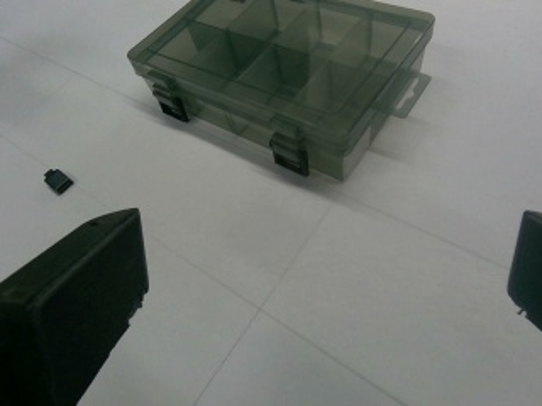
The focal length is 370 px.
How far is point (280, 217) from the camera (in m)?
0.25
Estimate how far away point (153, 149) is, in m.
0.30
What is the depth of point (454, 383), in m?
0.18
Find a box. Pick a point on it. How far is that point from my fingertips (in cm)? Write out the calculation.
Where the fingertips would meet: pixel (321, 230), depth ≈ 11.2 cm
Box: pixel (293, 71), depth ≈ 29.0 cm
Forward = object depth - fingertip depth = 29.0 - 11.2 = 17.8 cm
Right of the fingertips ≈ -0.7 cm
Down from the fingertips ≈ -11.2 cm
Distance = sqrt(forward^2 + right^2 + down^2) = sqrt(17.8^2 + (-0.7)^2 + (-11.2)^2) = 21.0 cm
